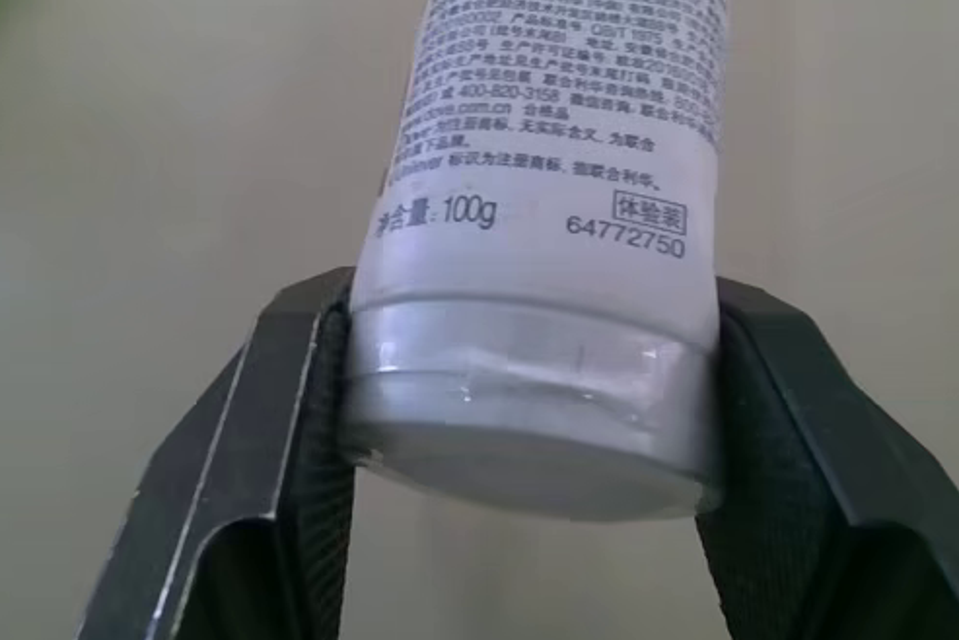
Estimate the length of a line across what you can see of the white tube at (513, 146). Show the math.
Actual span: about 3.6 cm
Endpoints: (395, 142), (716, 153)
Span in the image = sqrt((716 - 395)^2 + (153 - 142)^2) = 321 px
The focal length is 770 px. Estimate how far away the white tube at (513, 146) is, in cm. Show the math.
Depth = focal length * actual span / span in the image = 770 * 3.6 / 321 = 8.6 cm
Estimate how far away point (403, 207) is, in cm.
8.2
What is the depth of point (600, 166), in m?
0.080
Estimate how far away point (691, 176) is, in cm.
8.3
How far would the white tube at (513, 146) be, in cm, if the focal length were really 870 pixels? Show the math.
Depth = focal length * actual span / span in the image = 870 * 3.6 / 321 = 9.8 cm
